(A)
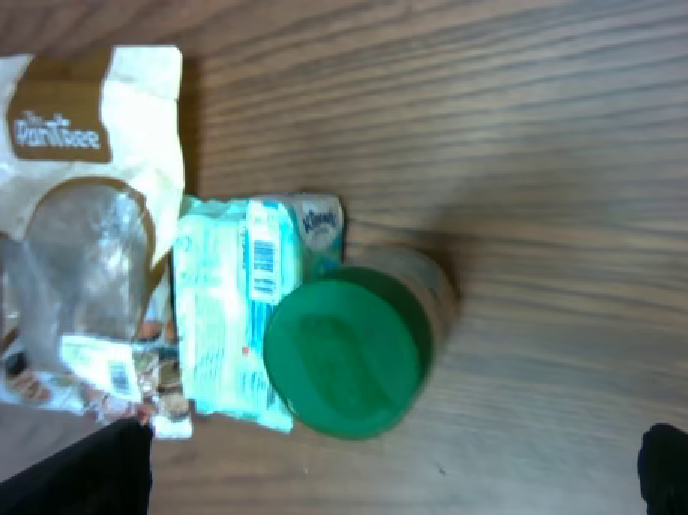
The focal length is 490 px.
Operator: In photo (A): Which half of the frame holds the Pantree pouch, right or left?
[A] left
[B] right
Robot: A
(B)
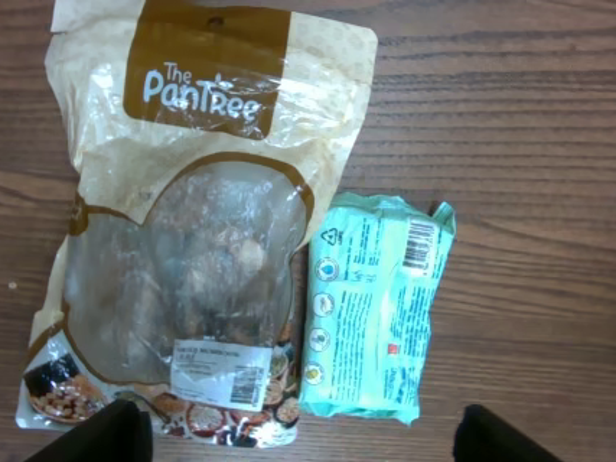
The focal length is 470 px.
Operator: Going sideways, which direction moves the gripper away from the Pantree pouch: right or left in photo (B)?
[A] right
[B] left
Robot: A
